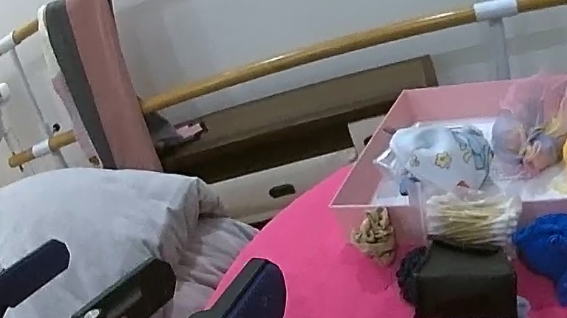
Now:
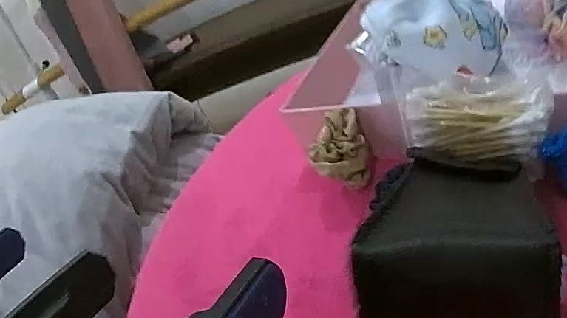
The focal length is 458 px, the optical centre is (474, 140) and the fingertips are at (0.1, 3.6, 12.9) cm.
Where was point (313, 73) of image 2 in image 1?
[350, 179]
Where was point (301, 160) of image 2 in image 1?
[342, 241]
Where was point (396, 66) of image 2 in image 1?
[417, 180]
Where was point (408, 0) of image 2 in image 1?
[424, 132]
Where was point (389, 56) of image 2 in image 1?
[410, 172]
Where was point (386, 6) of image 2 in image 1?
[409, 136]
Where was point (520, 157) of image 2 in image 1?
[499, 242]
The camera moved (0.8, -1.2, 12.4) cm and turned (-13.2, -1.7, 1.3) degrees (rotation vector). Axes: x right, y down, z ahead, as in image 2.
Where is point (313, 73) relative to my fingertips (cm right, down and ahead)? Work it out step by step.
Same point in image 1: (350, 179)
Lens distortion: too large to triangulate
Depth: about 32.1 cm
Right of the camera: about -12.0 cm
Down from the camera: about -5.0 cm
From the fingertips = (right, down, depth) - fingertips = (-12.0, -5.0, 32.1) - (0.1, 3.6, 12.9) = (-12.1, -8.6, 19.2) cm
Would closing now pinch that exact spot? no
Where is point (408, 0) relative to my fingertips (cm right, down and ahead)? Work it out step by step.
Same point in image 1: (424, 132)
Lens distortion: too large to triangulate
Depth: about 28.7 cm
Right of the camera: about -4.3 cm
Down from the camera: about -9.2 cm
From the fingertips = (right, down, depth) - fingertips = (-4.3, -9.2, 28.7) - (0.1, 3.6, 12.9) = (-4.4, -12.8, 15.8) cm
Would closing now pinch that exact spot? no
